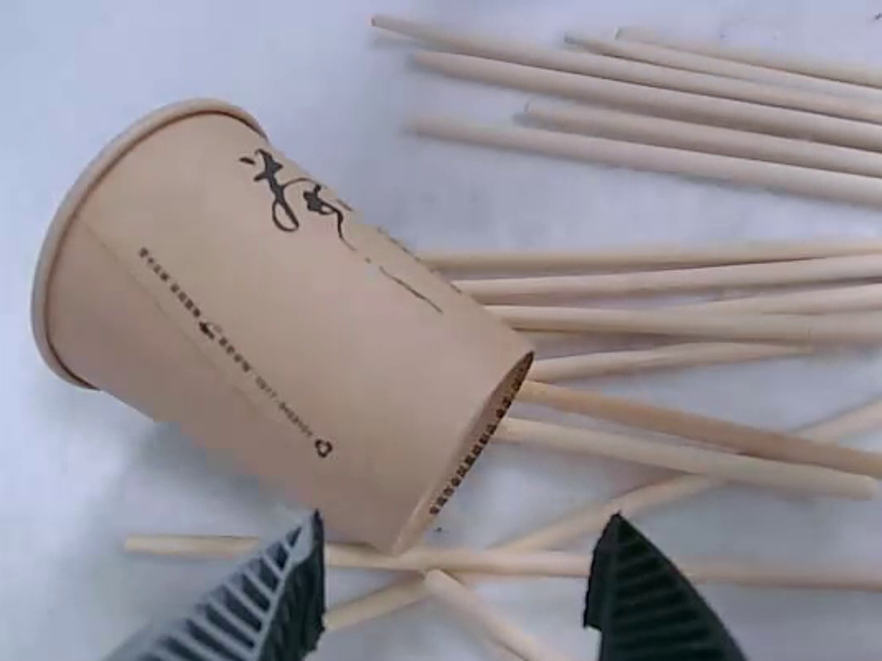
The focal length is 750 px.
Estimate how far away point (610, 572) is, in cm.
11.0
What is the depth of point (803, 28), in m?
0.186
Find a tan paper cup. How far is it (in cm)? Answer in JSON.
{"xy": [211, 289], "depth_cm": 12.3}
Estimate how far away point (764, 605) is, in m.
0.149
